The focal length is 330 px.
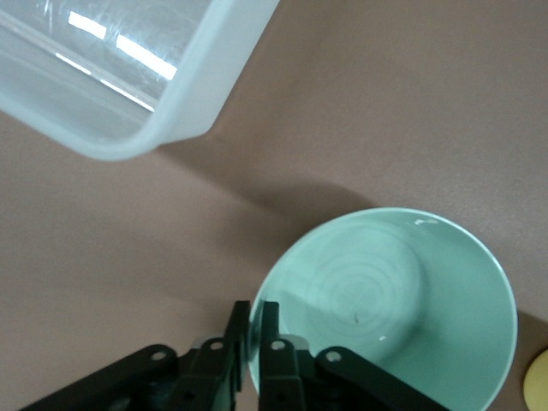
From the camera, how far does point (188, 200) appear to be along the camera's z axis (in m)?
0.176

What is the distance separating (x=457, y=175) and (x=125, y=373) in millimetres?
178

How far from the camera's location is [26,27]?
0.160 metres

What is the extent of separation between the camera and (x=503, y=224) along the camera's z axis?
18.4cm

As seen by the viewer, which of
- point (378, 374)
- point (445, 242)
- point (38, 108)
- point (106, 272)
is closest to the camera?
point (38, 108)

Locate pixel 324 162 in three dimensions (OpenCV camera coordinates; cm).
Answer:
(2.5, -2.5, 17.6)

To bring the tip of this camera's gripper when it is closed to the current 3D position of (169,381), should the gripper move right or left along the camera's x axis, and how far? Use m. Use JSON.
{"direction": "left", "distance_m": 0.025}

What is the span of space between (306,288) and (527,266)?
129 millimetres

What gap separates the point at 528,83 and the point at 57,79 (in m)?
0.238

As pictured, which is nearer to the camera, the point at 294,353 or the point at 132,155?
the point at 132,155

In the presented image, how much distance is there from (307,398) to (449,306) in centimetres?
10.2

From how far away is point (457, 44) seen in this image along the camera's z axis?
0.168 m

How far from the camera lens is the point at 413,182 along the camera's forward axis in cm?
17.9

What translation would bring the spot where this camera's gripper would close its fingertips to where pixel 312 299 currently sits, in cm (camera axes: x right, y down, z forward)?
(3.0, -1.2, 2.0)

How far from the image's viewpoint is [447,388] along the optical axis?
159mm

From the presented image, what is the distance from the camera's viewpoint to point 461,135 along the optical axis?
176 millimetres

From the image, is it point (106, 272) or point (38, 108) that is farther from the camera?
point (106, 272)

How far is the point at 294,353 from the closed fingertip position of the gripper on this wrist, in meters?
0.054

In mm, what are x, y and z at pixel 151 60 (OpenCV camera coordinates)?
(-62, -74, 164)

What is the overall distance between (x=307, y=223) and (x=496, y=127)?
11.3 cm

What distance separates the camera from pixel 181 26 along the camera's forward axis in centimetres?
16.2

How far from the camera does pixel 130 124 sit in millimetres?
164

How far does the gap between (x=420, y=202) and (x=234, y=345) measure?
123mm

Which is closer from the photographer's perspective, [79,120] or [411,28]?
[79,120]

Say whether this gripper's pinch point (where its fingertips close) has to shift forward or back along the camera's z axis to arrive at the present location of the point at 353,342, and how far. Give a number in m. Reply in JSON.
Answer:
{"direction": "forward", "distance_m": 0.026}

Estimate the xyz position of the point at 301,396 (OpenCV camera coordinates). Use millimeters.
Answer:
(7, 49, 86)

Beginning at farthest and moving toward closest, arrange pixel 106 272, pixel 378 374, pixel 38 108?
pixel 106 272
pixel 378 374
pixel 38 108
